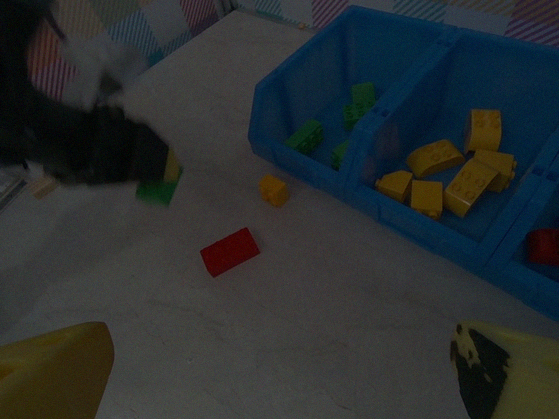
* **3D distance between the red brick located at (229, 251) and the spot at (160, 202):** 99 mm
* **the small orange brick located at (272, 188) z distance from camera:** 425 mm
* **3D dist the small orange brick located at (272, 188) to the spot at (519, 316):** 286 mm
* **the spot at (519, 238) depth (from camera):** 280 mm
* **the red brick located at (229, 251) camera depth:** 400 mm
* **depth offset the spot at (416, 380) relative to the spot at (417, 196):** -66 mm
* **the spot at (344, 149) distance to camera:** 431 mm
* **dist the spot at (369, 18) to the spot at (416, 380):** 440 mm
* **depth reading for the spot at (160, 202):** 350 mm
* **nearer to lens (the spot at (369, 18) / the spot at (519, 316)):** The spot at (519, 316)
